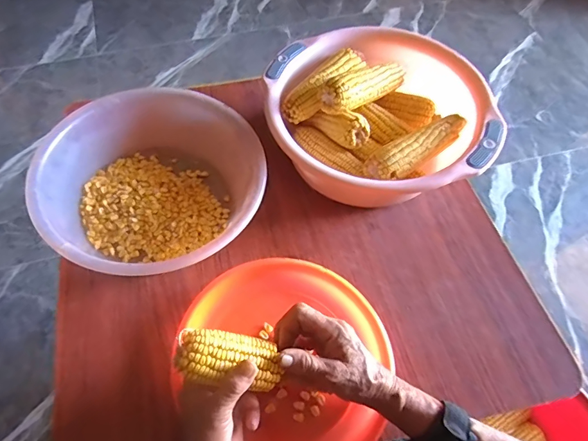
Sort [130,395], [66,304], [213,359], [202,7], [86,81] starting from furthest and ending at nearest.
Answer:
1. [202,7]
2. [86,81]
3. [66,304]
4. [130,395]
5. [213,359]

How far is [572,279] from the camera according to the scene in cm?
123.8

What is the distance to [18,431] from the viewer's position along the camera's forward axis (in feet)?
2.512

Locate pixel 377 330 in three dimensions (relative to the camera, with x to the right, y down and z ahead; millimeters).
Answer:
(95, 130, 480)

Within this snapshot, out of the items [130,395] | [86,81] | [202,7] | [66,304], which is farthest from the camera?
[202,7]

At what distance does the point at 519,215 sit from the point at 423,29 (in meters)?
1.084

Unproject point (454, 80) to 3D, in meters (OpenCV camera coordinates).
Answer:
(0.229, -0.201, 0.627)

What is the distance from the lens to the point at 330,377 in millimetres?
377

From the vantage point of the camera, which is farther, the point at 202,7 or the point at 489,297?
the point at 202,7

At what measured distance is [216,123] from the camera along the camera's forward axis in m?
0.570

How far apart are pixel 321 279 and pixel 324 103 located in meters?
0.238

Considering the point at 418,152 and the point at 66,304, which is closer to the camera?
the point at 66,304

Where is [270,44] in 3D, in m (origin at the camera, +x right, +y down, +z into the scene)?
(-0.098, -0.678, 1.602)

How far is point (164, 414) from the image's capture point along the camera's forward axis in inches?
16.28

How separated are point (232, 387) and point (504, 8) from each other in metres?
2.644

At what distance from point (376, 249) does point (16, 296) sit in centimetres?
95.4

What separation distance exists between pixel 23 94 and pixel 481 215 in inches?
55.67

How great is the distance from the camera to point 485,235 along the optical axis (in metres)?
0.588

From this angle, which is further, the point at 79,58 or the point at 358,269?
the point at 79,58

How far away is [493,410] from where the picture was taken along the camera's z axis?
465 millimetres

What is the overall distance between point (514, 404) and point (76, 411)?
1.569ft

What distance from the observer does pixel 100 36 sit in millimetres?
1481

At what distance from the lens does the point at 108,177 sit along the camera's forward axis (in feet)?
1.842
